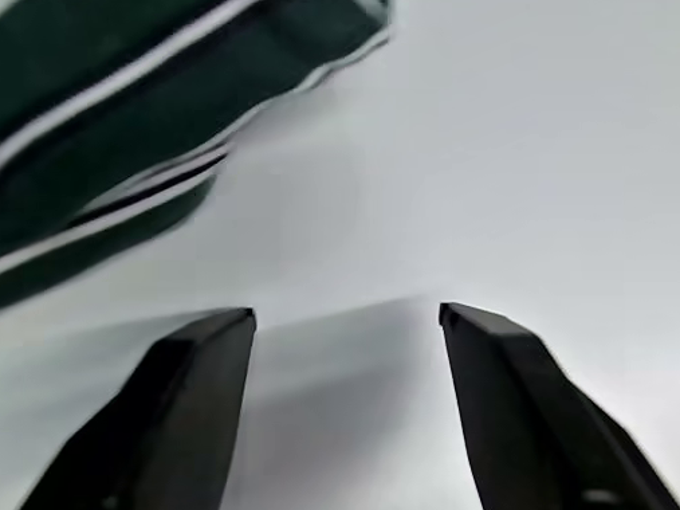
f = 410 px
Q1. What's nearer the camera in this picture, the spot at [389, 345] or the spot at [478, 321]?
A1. spot at [478, 321]

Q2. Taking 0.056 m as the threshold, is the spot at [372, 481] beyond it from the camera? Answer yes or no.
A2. yes

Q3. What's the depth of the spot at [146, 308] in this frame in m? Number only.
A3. 0.113

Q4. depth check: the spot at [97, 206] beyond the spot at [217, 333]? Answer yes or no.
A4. yes

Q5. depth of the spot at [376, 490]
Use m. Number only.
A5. 0.099

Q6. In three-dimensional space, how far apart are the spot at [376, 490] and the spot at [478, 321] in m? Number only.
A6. 0.052

